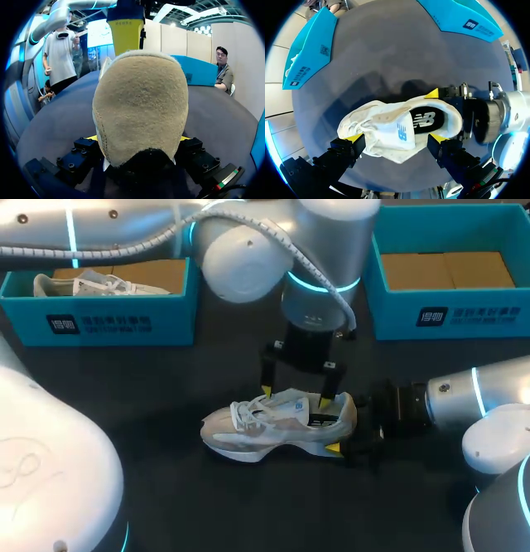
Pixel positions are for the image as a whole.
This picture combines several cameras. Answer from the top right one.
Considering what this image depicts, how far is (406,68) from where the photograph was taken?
216 millimetres

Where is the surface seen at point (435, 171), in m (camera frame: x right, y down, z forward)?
(0.147, 0.265, 0.231)

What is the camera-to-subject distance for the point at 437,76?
210mm

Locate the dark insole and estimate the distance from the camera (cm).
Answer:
[424, 120], 18.2 cm

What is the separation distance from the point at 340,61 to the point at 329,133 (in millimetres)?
275

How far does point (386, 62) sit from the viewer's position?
0.715 feet

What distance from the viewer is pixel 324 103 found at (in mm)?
245

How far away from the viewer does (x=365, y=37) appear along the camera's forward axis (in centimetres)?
21.6

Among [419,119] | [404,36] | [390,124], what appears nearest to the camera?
[390,124]

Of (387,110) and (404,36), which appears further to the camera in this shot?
(404,36)

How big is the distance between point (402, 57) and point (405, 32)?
0.097 metres

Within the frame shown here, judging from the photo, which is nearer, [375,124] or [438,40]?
[375,124]

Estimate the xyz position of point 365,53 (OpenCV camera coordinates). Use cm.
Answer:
(-9.5, -14.5, 22.0)

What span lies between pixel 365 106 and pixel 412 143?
0.466ft

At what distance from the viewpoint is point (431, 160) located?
0.751 feet

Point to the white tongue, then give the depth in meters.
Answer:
[399, 134], 0.128 meters

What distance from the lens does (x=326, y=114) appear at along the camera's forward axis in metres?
0.249

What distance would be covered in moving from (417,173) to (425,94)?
0.938ft

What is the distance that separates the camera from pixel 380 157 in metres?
0.242
